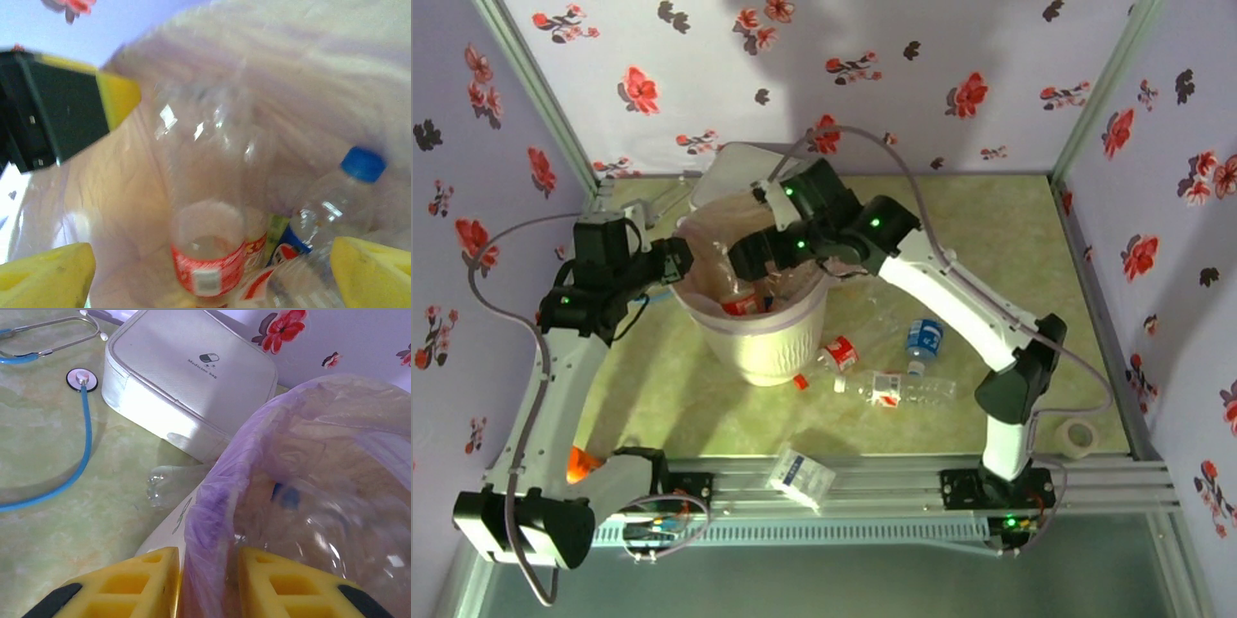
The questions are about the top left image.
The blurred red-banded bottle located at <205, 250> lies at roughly eighteen centimetres from the camera.
